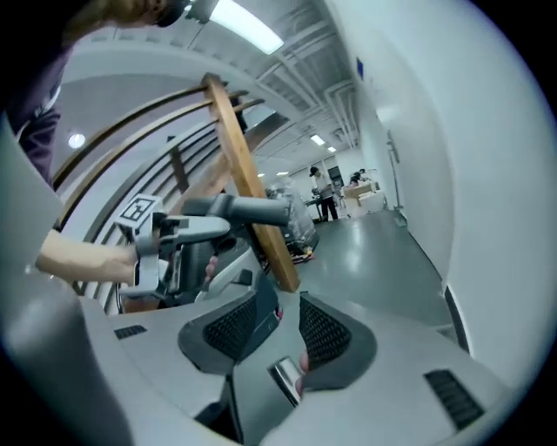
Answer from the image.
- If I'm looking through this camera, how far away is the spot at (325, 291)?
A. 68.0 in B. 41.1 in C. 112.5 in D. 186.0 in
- B
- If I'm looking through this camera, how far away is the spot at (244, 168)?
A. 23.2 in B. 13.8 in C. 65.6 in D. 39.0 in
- D
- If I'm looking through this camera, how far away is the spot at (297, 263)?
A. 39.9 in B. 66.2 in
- B
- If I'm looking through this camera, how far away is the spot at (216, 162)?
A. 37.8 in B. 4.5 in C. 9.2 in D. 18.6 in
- A
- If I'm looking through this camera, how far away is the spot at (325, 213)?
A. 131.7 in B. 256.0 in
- A
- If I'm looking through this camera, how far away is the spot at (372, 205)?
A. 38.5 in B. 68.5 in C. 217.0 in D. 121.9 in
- D
